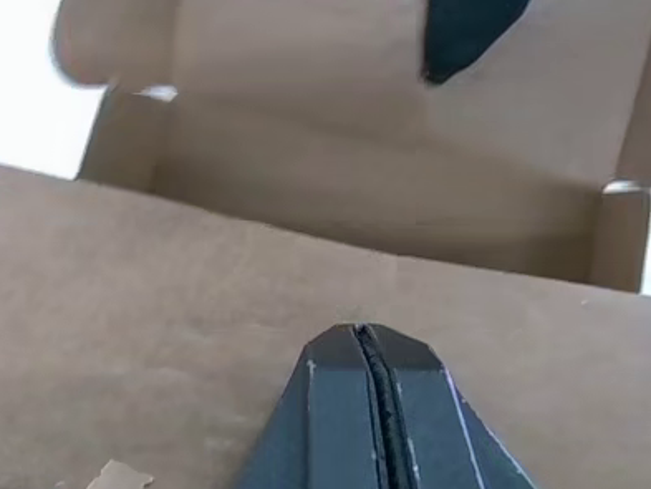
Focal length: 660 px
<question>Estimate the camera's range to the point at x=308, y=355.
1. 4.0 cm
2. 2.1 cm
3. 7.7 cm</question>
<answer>3. 7.7 cm</answer>
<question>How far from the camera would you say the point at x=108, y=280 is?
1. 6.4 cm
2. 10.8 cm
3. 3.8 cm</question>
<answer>2. 10.8 cm</answer>
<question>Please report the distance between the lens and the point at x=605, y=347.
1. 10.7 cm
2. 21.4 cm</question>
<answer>1. 10.7 cm</answer>
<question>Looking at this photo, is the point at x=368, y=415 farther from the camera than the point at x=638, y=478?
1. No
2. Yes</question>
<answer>1. No</answer>
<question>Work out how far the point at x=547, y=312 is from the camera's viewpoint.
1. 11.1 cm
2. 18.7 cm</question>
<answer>1. 11.1 cm</answer>
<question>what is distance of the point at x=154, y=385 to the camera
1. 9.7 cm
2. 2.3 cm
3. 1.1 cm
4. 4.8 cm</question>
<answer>1. 9.7 cm</answer>
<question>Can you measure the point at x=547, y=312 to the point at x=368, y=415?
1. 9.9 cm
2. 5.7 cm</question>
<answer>2. 5.7 cm</answer>
